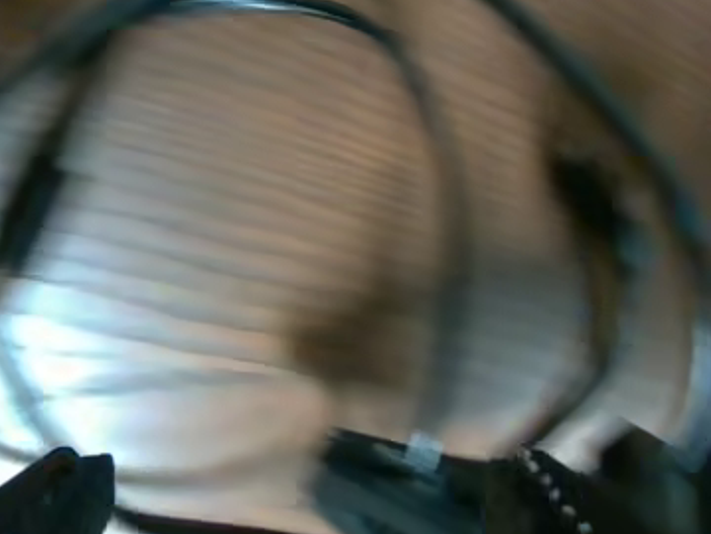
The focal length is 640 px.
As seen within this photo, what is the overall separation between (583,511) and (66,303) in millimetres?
134

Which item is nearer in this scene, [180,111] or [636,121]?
[180,111]

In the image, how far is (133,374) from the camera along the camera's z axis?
0.593 ft

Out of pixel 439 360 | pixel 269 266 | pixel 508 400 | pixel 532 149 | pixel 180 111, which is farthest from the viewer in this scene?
pixel 508 400

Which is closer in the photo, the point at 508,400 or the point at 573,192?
the point at 573,192

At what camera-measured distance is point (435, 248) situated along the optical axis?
0.217m

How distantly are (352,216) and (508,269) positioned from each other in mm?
73

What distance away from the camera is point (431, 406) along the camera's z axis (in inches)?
9.87

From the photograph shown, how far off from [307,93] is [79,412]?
0.110 metres

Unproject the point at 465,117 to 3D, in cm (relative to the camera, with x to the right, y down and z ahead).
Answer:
(3.3, -4.6, 20.1)

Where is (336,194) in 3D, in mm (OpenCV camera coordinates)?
(-6, -21, 190)

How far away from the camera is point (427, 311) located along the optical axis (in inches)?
9.00

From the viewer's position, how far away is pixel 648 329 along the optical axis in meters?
0.303

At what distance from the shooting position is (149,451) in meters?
0.195

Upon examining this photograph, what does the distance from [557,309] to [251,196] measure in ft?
0.475

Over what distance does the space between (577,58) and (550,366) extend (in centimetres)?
12.7

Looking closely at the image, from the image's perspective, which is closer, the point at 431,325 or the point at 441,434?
the point at 431,325

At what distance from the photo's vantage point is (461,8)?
0.184 m

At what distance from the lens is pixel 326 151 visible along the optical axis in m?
0.182

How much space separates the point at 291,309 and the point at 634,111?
0.143 metres

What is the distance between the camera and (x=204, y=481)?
0.211 m

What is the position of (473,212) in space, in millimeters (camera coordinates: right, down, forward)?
(39, -18, 220)

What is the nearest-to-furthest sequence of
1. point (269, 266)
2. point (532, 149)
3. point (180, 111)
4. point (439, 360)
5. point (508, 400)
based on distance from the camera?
point (180, 111)
point (269, 266)
point (532, 149)
point (439, 360)
point (508, 400)
